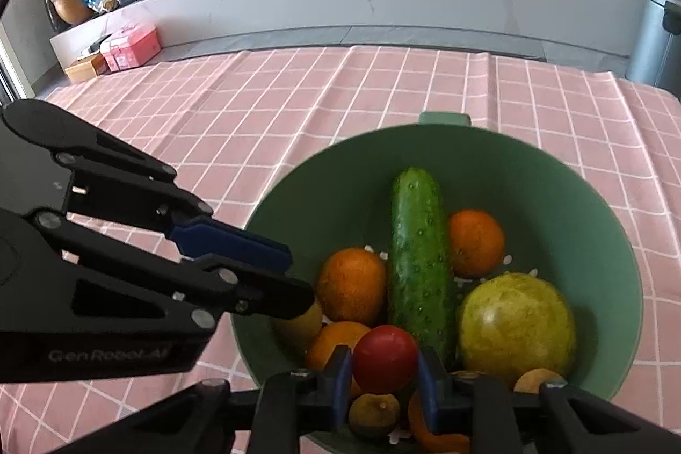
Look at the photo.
Of the two upright gridlines in a rule-of-thirds overlay, which one, left or right, is closer to the yellow-green fruit at 515,329?
[A] left
[B] right
B
If columns are counted from the image's left edge, is the yellow-green fruit at 515,329's column number minus the small red tomato at 387,353's negative or positive?
[A] positive
[B] negative
A
If we cropped this photo down to only its right half, would the grey bin at 674,20 still be in it?
[A] no
[B] yes
B
